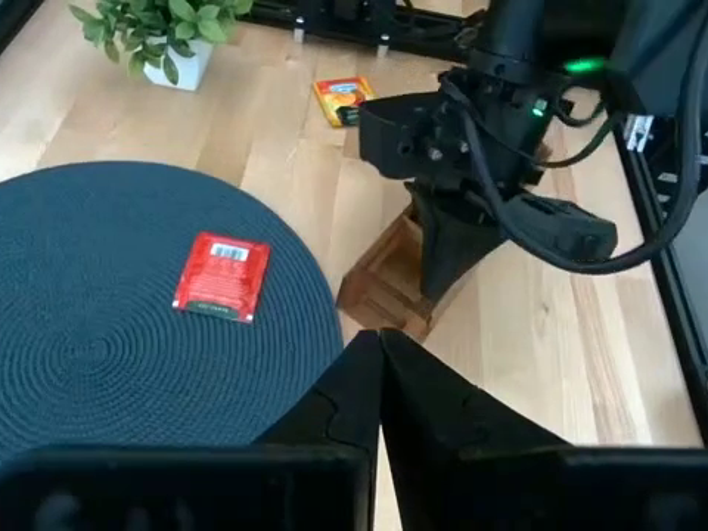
Does the red tea packet seen at (224, 267) measure wider than 30 millimetres across? Return JSON.
Answer:
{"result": true}
